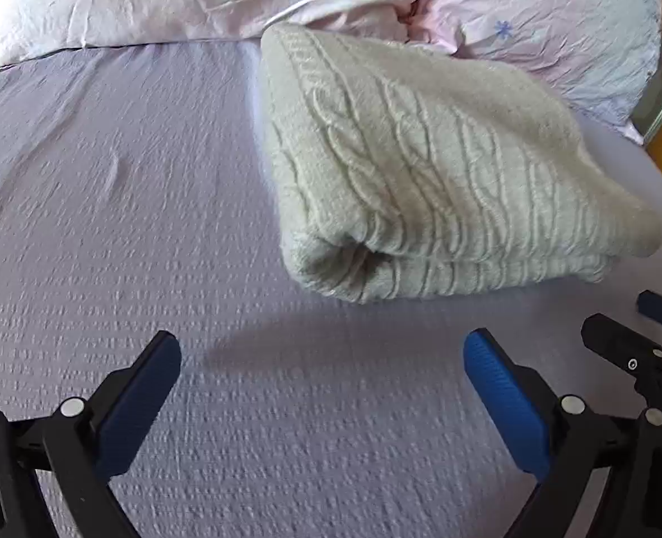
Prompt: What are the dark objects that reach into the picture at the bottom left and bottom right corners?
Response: They are black gripper fingers with blue pads.

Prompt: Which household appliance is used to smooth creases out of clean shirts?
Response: An iron

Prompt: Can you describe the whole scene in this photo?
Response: A folded, cream-coloured cable-knit item lies on a bed covered with a textured, pale purple sheet. Pale pink and white patterned bedding is at the top of the picture. Black gripper parts with blue pads reach in from the bottom corners.

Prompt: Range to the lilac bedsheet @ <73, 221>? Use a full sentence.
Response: The z-distance from the camera to the lilac bedsheet @ <73, 221> is 13.7 cm.

